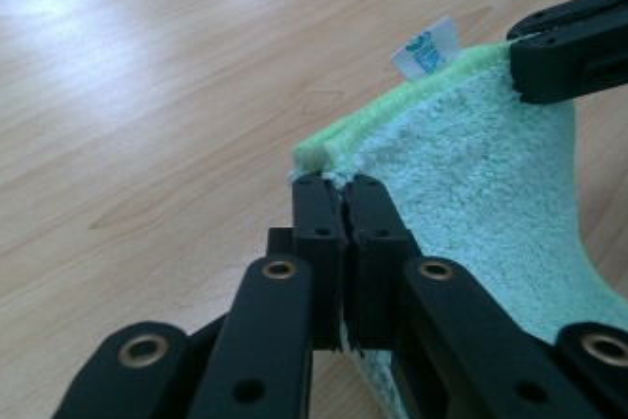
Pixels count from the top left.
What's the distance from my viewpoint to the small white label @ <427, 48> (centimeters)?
approx. 12.3 cm
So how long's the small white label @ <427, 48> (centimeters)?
approx. 2.1 cm
